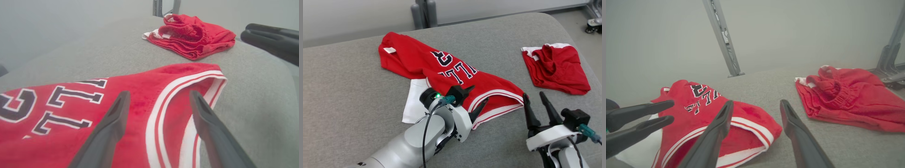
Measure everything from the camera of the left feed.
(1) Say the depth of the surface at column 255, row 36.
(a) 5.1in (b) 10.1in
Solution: a
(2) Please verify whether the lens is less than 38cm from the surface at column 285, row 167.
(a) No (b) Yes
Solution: b
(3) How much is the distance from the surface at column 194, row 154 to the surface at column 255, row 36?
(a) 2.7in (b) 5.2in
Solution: b
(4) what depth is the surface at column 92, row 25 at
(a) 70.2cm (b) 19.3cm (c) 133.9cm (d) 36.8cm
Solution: a
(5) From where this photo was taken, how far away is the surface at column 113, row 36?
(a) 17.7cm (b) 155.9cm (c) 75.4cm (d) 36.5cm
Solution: d
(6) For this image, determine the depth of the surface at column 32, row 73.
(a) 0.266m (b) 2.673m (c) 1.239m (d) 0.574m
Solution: a
